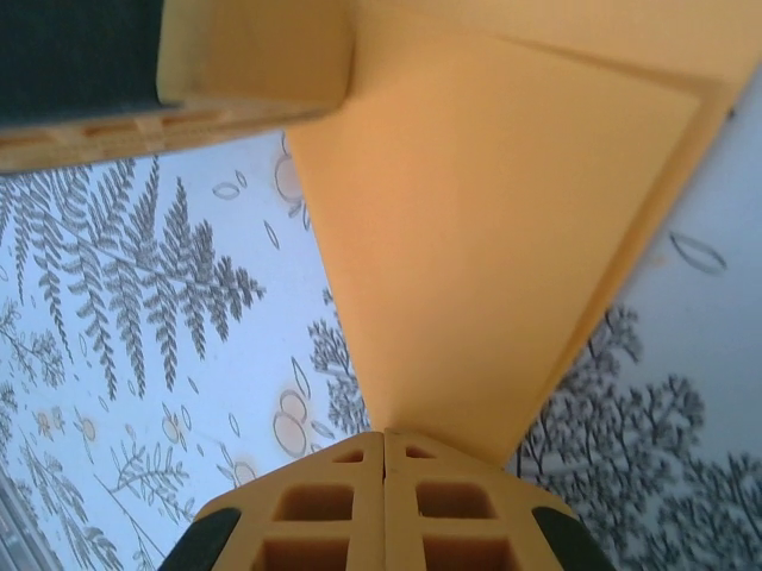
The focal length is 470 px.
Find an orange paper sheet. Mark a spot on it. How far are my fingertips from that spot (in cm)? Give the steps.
Where the fingertips would meet: pixel (384, 455), depth ≈ 9.4 cm
Orange paper sheet: pixel (485, 177), depth ≈ 7.5 cm
Forward = object depth - fingertip depth = 7.5 - 9.4 = -1.9 cm
Right of the fingertips ≈ 1.6 cm
Down from the fingertips ≈ -5.1 cm
Distance = sqrt(forward^2 + right^2 + down^2) = sqrt((-1.9)^2 + 1.6^2 + (-5.1)^2) = 5.7 cm
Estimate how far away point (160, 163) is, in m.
0.13
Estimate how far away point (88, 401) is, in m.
0.17
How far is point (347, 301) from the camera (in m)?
0.10
